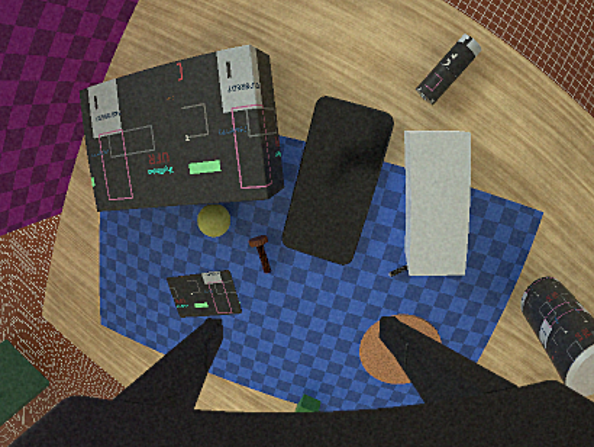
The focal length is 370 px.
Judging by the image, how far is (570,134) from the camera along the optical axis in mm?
284

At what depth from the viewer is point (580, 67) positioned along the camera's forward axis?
738mm

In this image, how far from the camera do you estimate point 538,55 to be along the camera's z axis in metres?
0.763

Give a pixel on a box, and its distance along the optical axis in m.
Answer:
(184, 132), 0.304 m

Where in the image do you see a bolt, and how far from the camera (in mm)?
[261, 251], 368 mm

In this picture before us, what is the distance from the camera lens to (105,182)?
336 millimetres

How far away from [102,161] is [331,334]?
300 mm

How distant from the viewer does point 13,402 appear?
4.336 feet

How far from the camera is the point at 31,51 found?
0.435 metres

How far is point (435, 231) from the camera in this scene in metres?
0.280

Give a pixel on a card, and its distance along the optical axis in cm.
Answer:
[205,293], 41.1 cm

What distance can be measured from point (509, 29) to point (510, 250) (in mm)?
763

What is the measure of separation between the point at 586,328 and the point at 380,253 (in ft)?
0.673

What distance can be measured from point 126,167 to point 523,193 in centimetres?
38.0

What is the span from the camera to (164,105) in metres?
0.301

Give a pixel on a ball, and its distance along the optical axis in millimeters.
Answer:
(213, 219), 349 millimeters

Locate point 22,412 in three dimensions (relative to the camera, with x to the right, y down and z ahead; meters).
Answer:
(-1.854, 1.302, 1.809)

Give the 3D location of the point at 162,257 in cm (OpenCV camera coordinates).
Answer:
(-15.6, 4.0, 41.2)

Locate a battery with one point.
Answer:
[448, 68]

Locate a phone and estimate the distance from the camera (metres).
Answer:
(336, 179), 0.337 metres
